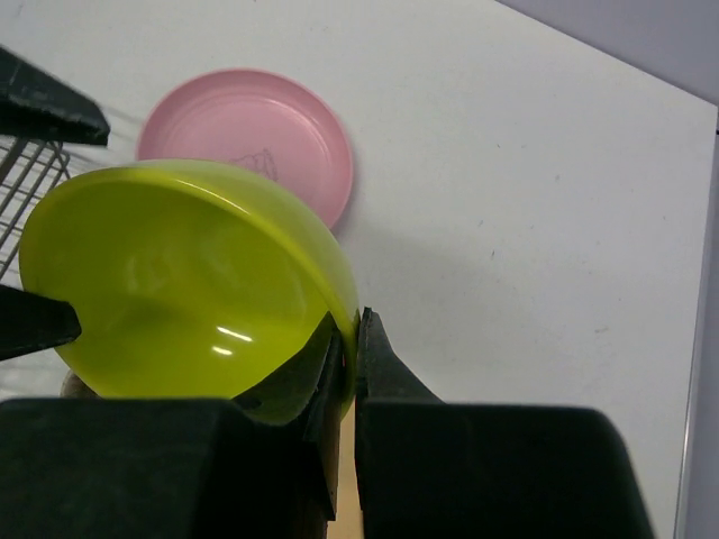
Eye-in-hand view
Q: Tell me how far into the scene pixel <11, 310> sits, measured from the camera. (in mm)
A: 133mm
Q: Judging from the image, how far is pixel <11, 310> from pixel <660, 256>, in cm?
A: 60.8cm
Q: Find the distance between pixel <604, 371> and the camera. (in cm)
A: 48.2cm
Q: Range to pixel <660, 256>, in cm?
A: 52.9cm
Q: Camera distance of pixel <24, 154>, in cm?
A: 40.3cm
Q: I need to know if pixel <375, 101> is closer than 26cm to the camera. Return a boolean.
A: false
